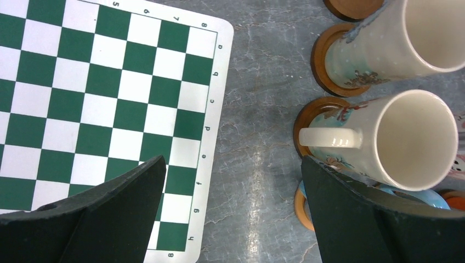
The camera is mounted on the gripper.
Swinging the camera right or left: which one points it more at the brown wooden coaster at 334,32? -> Right
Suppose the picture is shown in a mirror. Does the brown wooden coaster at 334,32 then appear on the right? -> No
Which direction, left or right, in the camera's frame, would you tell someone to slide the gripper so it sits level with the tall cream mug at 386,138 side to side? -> Right
